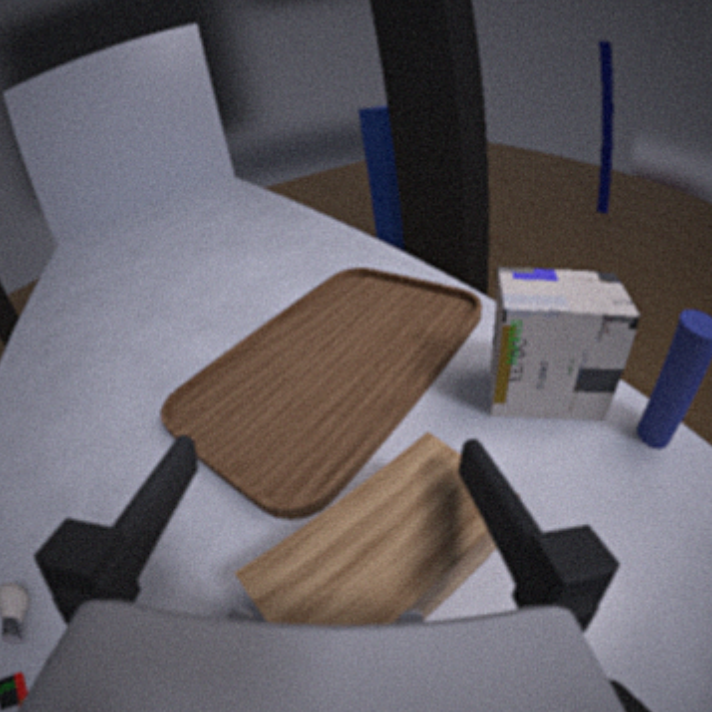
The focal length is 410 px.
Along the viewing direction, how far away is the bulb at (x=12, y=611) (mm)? Relative to the camera, the bulb at (x=12, y=611) sits at a depth of 143 millimetres.
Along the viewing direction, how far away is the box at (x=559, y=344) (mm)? Relative to the camera, the box at (x=559, y=344) sits at a depth of 211 millimetres.
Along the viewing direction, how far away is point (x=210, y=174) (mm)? Relative to the camera, point (x=210, y=174) sits at a depth of 1054 millimetres.
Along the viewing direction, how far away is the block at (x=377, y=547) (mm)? Relative to the camera, the block at (x=377, y=547) sits at a depth of 151 millimetres.
